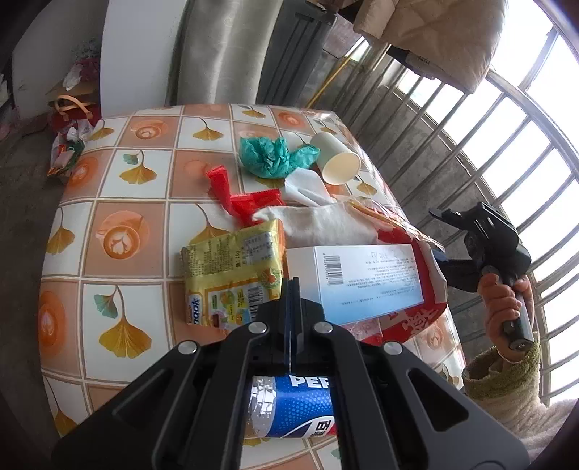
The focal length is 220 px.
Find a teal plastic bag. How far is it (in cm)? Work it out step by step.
Pixel: (264, 157)
Endpoints: (278, 178), (280, 137)
Span in pixels = √((280 - 278)² + (178 - 137)²) = 41 px
Actual span ≈ 5.6 cm
Depth = focal length · actual span / span in pixels = 220 · 5.6 / 41 = 30.0 cm
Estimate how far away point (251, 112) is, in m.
0.42
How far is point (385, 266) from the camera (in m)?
0.21
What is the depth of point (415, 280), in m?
0.21
